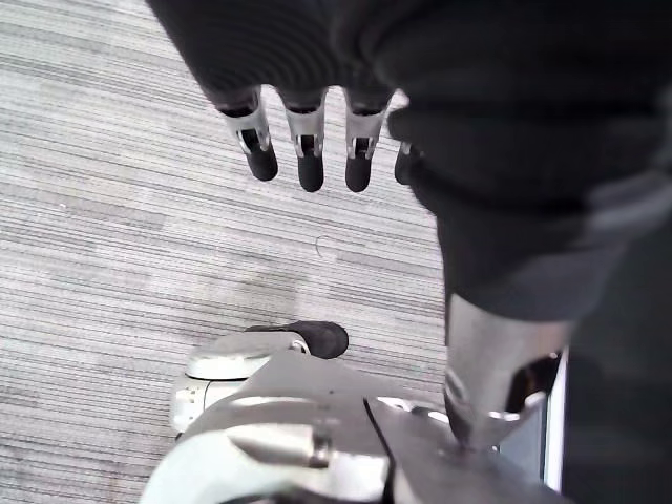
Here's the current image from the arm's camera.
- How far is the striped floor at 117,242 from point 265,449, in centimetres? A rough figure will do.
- 57 centimetres
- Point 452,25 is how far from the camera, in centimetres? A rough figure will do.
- 5 centimetres
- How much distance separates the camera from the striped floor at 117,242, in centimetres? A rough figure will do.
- 53 centimetres
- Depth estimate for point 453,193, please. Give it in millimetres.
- 63 millimetres
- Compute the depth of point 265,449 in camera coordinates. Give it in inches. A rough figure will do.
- 4 inches
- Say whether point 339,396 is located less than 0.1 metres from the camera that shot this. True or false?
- False
